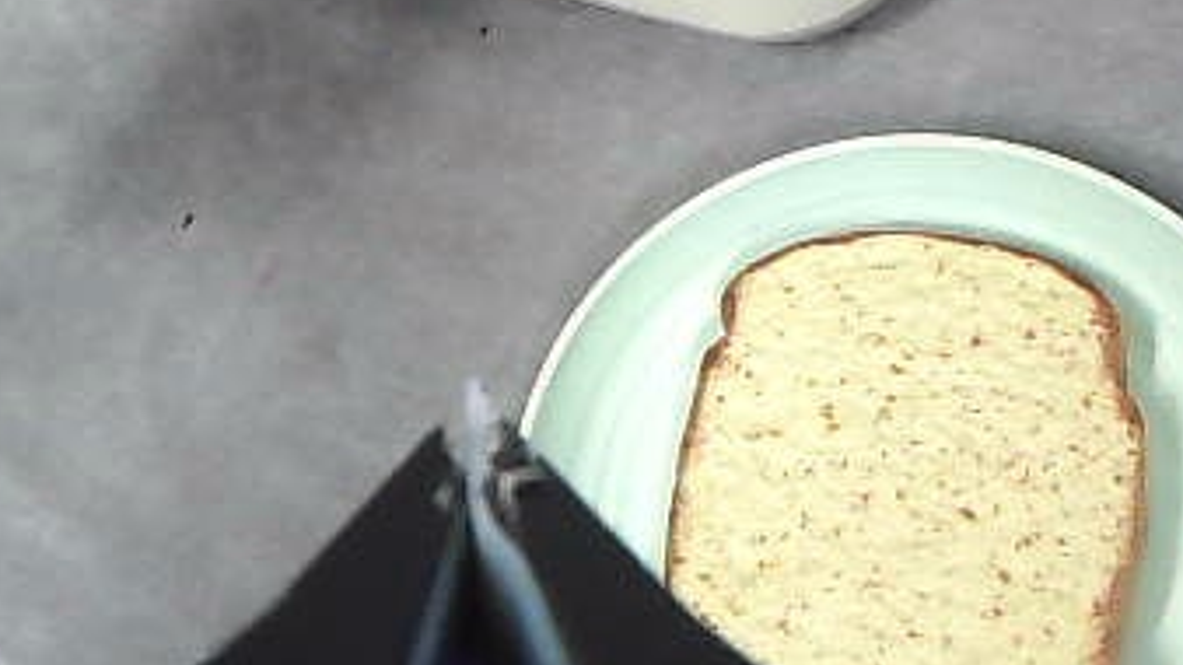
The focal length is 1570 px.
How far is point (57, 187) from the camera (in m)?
0.582
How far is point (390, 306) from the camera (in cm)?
50.2
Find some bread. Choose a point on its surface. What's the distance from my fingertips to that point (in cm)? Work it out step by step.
Where the fingertips would meet: pixel (474, 467), depth ≈ 13.4 cm
Bread: pixel (911, 449), depth ≈ 39.4 cm
Ahead = object depth - fingertip depth = 39.4 - 13.4 = 26.0 cm
Right of the fingertips ≈ 10.9 cm
Down from the fingertips ≈ 4.6 cm
Total distance = sqrt(ahead^2 + right^2 + down^2) = sqrt(26.0^2 + 10.9^2 + 4.6^2) = 28.6 cm
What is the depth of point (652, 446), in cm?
43.6
